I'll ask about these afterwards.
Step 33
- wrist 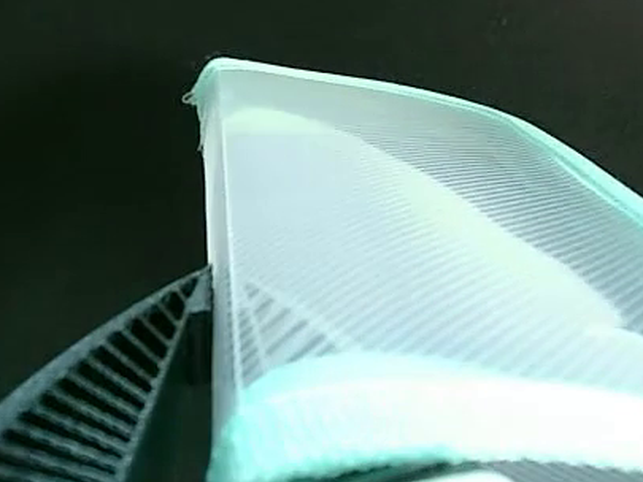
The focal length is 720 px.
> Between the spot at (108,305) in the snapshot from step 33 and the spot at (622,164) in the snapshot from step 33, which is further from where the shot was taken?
Of the two, the spot at (622,164) in the snapshot from step 33 and the spot at (108,305) in the snapshot from step 33, the farther is the spot at (622,164) in the snapshot from step 33.
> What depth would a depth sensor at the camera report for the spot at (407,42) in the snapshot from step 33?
As far as I can tell, the spot at (407,42) in the snapshot from step 33 is 14.2 inches from the camera.
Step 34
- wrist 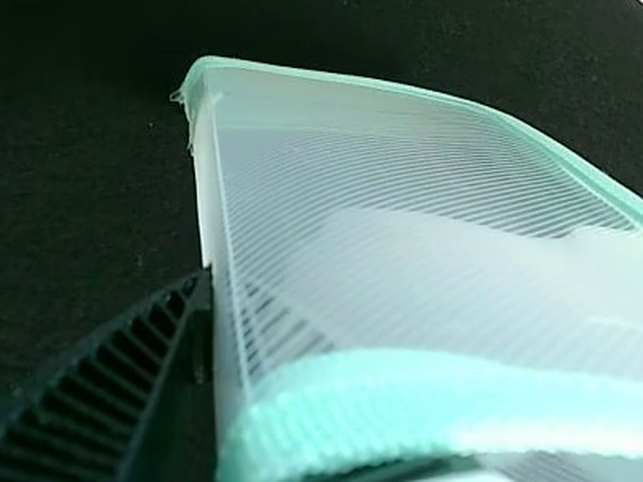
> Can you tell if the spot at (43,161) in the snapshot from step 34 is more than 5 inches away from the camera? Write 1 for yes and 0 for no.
1
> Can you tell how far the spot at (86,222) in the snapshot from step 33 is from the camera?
The spot at (86,222) in the snapshot from step 33 has a depth from the camera of 12.0 inches.
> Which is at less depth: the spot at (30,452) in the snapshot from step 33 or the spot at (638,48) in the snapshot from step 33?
Depth-wise, of the spot at (30,452) in the snapshot from step 33 and the spot at (638,48) in the snapshot from step 33, the nearer is the spot at (30,452) in the snapshot from step 33.
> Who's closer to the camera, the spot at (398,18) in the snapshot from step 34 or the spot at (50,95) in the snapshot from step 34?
Of the spot at (398,18) in the snapshot from step 34 and the spot at (50,95) in the snapshot from step 34, nearest the camera position is the spot at (50,95) in the snapshot from step 34.
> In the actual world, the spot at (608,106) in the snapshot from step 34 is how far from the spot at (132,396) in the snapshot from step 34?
The 3D distance between the spot at (608,106) in the snapshot from step 34 and the spot at (132,396) in the snapshot from step 34 comes to 11.5 inches.
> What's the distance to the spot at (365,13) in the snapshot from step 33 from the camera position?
The spot at (365,13) in the snapshot from step 33 appears at a camera distance of 14.2 inches.
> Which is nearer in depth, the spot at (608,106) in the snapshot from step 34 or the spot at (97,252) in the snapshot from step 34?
Comparing the spot at (608,106) in the snapshot from step 34 with the spot at (97,252) in the snapshot from step 34, the nearer to the camera is the spot at (97,252) in the snapshot from step 34.
